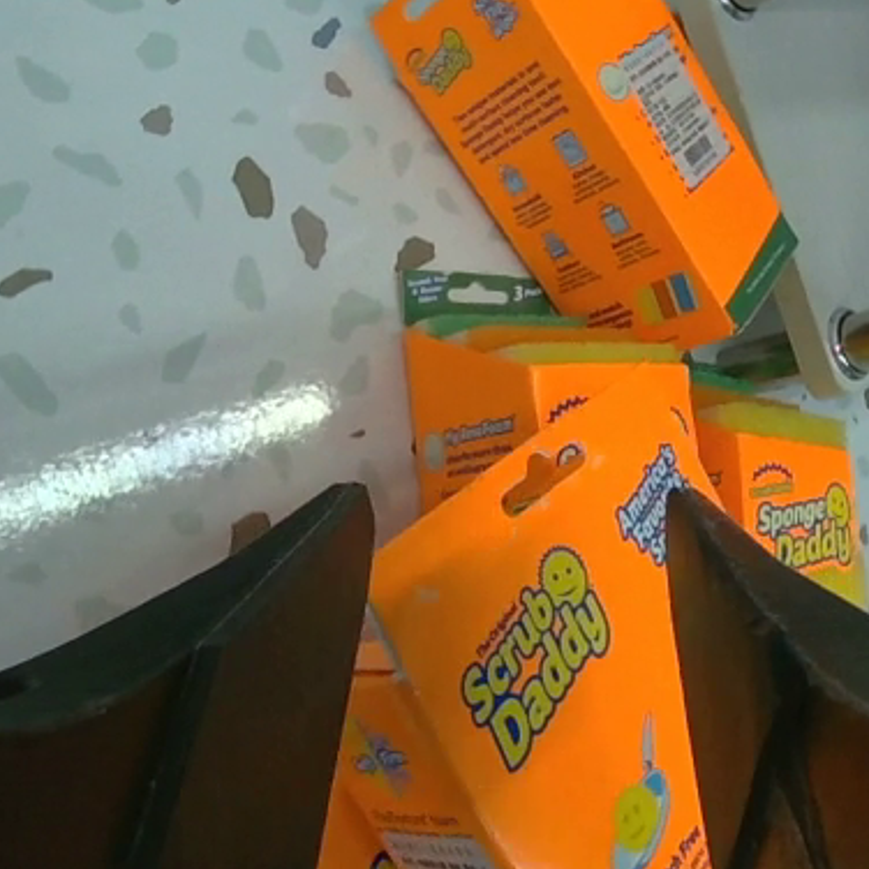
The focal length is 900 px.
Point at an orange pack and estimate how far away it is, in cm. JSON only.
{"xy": [562, 88], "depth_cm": 29.6}
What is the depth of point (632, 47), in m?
0.309
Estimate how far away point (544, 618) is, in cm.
17.4
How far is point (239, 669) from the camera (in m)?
0.083
